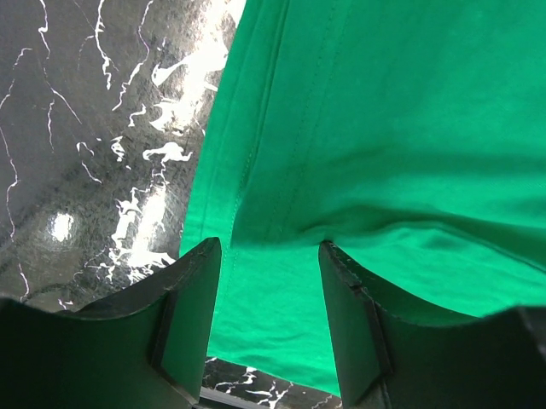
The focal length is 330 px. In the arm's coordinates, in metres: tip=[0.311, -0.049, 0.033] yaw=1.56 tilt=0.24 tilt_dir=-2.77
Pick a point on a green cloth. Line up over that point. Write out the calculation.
Green cloth: pixel (378, 125)
Where the gripper would land: (273, 226)
Gap right in the picture ≈ 0.040 m
Gap up in the picture ≈ 0.053 m
Picture right, in the arm's axes = (cos(yaw), sin(yaw)) = (cos(1.56), sin(1.56)) = (0.011, 1.000)
Picture up, in the arm's axes = (-sin(yaw), cos(yaw)) = (-1.000, 0.011)
Move = gap right × picture right + gap up × picture up = 0.040 × (0.011, 1.000) + 0.053 × (-1.000, 0.011) = (-0.053, 0.041) m
Target = tip + move = (0.311, -0.049) + (-0.053, 0.041) = (0.258, -0.008) m
Length of the move = √((-0.053)² + 0.041²) = 0.067 m
Lined up before moving (within 0.02 m)? 0.067 ≥ 0.02, so no
